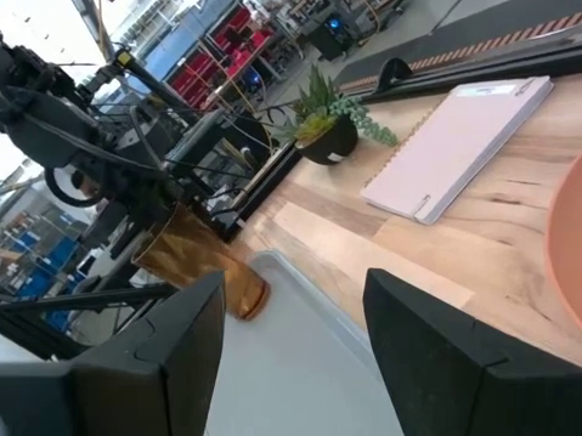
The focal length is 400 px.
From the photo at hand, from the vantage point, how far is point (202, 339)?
79mm

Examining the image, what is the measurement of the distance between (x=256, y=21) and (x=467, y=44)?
2933 millimetres

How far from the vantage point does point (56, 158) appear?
391 millimetres

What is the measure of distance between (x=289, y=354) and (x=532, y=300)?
218 millimetres

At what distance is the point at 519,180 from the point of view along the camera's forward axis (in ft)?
1.110

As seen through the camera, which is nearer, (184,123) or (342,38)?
(184,123)

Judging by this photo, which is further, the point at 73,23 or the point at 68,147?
the point at 73,23

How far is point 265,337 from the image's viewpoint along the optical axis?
0.441 m

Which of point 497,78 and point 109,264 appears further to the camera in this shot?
point 109,264

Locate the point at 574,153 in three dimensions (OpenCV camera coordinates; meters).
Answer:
(0.214, -0.049, 0.317)

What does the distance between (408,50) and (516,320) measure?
363.9cm

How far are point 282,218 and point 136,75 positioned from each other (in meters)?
1.188

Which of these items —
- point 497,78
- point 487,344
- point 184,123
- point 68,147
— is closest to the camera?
point 487,344

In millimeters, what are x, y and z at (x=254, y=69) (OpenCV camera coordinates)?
(-466, -1858, 4944)

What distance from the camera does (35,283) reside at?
414.9cm

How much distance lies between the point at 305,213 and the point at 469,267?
310 mm

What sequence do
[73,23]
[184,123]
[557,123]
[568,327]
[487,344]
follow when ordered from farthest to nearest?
[73,23] → [184,123] → [557,123] → [568,327] → [487,344]

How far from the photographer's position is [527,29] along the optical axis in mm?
2271

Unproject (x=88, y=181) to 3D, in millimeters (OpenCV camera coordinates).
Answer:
(-237, -43, 443)

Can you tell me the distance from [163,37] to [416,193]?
4.819 meters

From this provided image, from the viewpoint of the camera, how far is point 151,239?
44.8 cm

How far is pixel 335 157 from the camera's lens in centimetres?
62.2

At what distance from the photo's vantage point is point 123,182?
16.91 inches
